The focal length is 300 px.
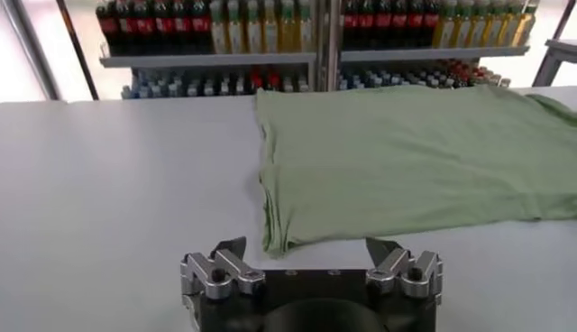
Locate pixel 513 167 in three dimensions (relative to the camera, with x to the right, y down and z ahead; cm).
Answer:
(30.0, -0.5, 39.2)

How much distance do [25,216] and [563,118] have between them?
0.816 m

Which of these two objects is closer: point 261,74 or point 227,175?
point 227,175

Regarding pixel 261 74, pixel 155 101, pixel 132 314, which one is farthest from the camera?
pixel 261 74

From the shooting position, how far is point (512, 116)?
532 mm

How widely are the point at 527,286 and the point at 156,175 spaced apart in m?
0.408

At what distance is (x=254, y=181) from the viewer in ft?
1.229

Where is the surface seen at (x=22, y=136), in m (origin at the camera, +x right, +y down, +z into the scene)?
(-0.430, -0.055, 0.477)

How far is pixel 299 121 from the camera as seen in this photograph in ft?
1.689

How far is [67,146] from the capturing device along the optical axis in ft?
1.477

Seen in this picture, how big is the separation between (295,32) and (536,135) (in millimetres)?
991

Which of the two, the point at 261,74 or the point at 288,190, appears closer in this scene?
the point at 288,190

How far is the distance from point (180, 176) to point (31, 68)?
2036mm

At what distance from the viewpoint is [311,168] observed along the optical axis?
0.388 metres

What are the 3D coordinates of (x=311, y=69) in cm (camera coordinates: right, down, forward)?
(10.3, -45.8, 134.0)

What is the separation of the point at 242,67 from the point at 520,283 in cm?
141.2

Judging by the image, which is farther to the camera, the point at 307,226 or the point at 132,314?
the point at 307,226

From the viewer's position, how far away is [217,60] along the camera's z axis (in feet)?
4.025

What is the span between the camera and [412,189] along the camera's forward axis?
1.142 feet

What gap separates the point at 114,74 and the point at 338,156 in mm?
1817

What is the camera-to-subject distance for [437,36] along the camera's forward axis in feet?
4.263

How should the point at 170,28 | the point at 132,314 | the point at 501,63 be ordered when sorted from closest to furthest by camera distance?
the point at 132,314
the point at 170,28
the point at 501,63

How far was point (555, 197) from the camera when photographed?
0.327 metres
